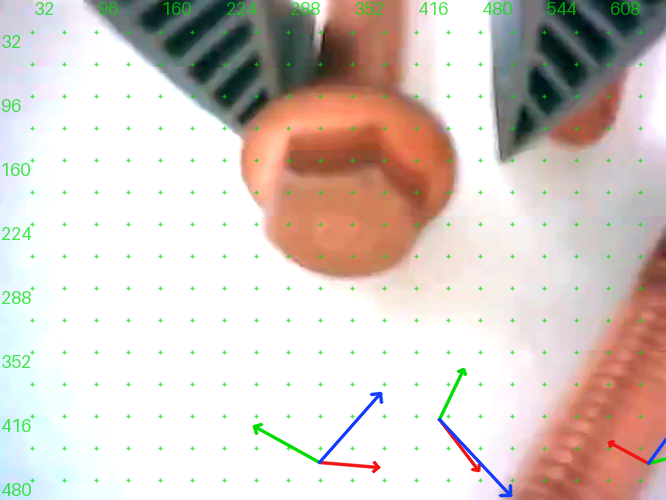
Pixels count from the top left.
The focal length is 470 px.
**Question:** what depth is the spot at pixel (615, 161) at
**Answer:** I'd estimate 9.6 cm.

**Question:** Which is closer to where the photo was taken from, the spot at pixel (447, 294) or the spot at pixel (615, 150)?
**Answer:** Closer: the spot at pixel (615, 150)

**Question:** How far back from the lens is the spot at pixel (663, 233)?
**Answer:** It's roughly 10.6 cm from the lens.

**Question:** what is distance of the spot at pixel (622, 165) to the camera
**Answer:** Close to 9.7 cm.

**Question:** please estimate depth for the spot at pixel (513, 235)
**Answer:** Approximately 10.8 cm.

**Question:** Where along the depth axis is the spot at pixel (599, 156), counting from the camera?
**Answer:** The camera is 9.6 cm from the spot at pixel (599, 156).

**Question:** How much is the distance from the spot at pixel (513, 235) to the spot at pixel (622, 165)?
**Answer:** Looks like 2.5 cm.

